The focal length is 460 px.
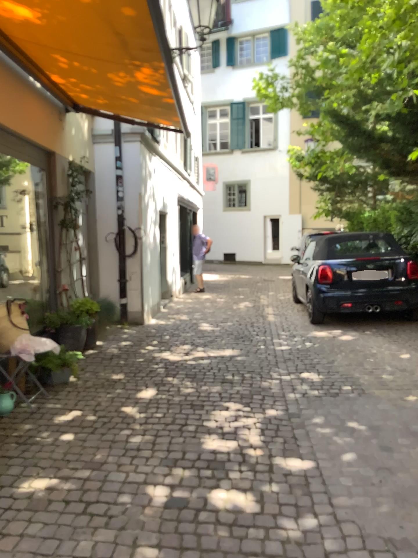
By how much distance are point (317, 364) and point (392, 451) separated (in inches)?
77.9

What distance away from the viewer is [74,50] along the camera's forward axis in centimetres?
357

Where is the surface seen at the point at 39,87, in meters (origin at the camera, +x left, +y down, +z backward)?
(1.79, -2.00, -4.81)

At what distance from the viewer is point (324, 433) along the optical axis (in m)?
3.22

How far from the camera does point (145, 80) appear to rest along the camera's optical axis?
12.8ft

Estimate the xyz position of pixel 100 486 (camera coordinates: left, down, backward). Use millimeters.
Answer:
(606, 1152, -2529)

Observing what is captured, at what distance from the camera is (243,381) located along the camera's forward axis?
439 cm

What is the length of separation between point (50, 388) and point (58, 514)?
1930 millimetres

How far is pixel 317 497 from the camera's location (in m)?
2.44

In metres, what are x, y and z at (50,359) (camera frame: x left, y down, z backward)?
(1.48, 0.76, -4.24)

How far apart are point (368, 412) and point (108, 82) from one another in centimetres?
366

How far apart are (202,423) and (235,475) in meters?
0.76

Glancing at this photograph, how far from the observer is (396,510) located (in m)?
2.32

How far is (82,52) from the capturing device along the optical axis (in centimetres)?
358

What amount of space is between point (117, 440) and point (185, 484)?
725 mm

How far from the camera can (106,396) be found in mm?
3910

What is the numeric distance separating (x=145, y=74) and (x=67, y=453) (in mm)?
2926

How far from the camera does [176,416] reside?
351 centimetres
